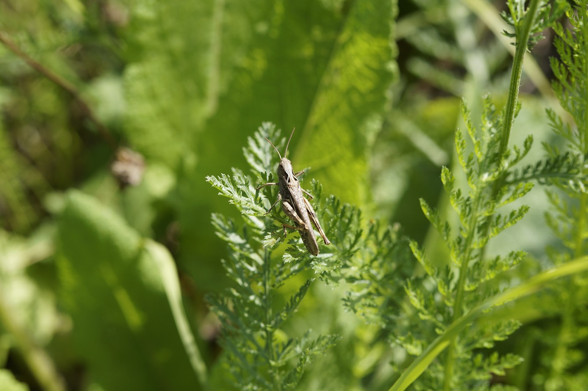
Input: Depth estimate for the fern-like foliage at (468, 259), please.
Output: Approximately 142 mm.
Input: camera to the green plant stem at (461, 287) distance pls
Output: Approximately 144 mm.
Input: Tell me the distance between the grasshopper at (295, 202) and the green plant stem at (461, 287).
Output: Approximately 36 mm.
